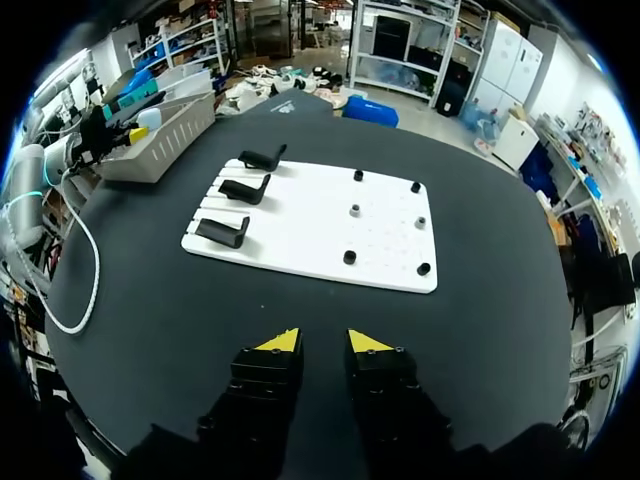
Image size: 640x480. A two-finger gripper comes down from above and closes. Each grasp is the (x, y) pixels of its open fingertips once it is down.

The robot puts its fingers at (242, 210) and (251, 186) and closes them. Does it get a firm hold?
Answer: Yes

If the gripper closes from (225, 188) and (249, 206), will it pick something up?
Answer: No

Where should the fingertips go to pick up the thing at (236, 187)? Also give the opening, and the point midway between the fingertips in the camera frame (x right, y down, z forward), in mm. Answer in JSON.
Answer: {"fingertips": [[220, 195], [277, 200]], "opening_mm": 80, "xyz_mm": [-94, -66, 239]}

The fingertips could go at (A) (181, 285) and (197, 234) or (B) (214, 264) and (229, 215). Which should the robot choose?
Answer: B

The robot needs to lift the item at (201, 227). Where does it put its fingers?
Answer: [[220, 256], [232, 223]]

